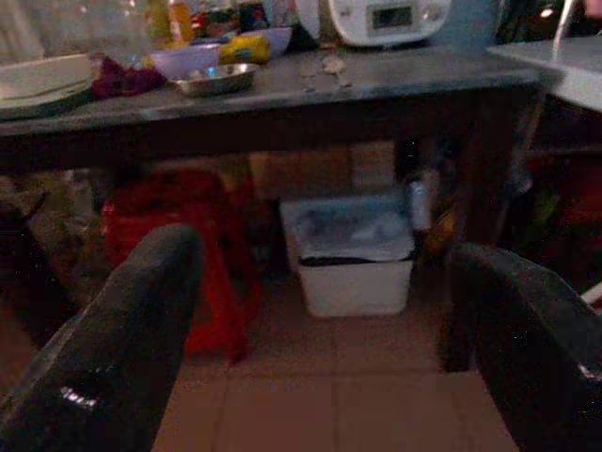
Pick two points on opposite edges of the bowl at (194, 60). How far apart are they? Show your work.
Actual size ≈ 12.2 cm
Endpoints: (156, 67), (218, 57)
Size in the image = √((218 - 156)² + (67 - 57)²) = 63 px
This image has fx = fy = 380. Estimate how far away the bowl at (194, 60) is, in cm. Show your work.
Distance from the camera = focal length × actual size / size in the image = 380 × 12.2 / 63 = 73.6 cm
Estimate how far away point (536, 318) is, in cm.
6.7
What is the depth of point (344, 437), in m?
0.863
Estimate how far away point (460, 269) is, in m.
0.096
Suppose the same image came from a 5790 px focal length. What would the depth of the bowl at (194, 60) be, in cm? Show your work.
Distance from the camera = focal length × actual size / size in the image = 5790 × 12.2 / 63 = 1121.2 cm
